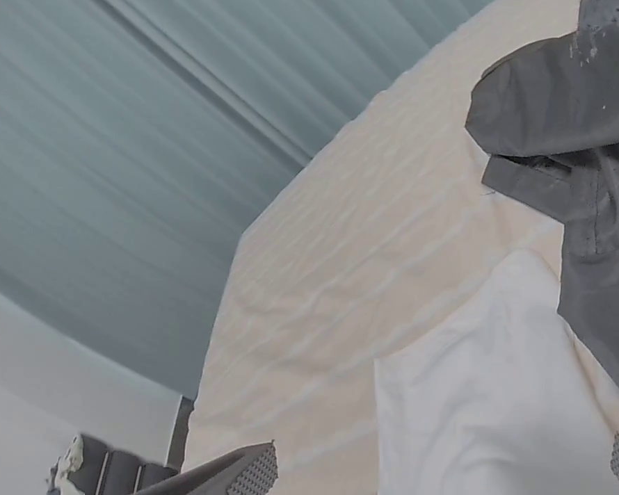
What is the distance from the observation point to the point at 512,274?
0.783 feet

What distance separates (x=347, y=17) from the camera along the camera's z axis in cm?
110.9

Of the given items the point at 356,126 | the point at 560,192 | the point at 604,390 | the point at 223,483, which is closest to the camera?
the point at 223,483

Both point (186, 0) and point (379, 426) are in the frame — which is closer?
point (379, 426)

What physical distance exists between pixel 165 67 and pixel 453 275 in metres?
1.323

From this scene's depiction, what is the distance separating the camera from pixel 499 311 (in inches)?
9.21

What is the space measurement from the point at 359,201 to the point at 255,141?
884 mm

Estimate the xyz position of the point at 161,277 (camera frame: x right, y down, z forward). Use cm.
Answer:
(-71.1, 13.5, 175.2)

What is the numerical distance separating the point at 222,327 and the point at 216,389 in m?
0.208

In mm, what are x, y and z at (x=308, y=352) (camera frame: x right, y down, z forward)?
(-5, 128, 444)

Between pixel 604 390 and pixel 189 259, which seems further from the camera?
pixel 189 259

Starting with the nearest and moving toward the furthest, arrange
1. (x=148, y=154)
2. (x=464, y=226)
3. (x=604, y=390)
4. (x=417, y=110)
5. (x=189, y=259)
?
(x=604, y=390) < (x=464, y=226) < (x=417, y=110) < (x=148, y=154) < (x=189, y=259)

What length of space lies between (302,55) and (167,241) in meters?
0.967

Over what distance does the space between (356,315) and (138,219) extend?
4.752 feet

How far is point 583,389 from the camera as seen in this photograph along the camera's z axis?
144mm

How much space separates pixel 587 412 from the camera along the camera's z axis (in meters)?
0.132

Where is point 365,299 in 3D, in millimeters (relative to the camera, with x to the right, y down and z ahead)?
(62, 58, 403)

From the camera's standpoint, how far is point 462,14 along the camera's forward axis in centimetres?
106.2

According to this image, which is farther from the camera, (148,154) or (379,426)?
(148,154)

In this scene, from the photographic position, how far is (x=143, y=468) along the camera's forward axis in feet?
5.666

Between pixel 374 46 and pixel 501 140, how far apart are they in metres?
1.030

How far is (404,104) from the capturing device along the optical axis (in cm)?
73.5

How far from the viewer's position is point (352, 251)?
50.8 cm
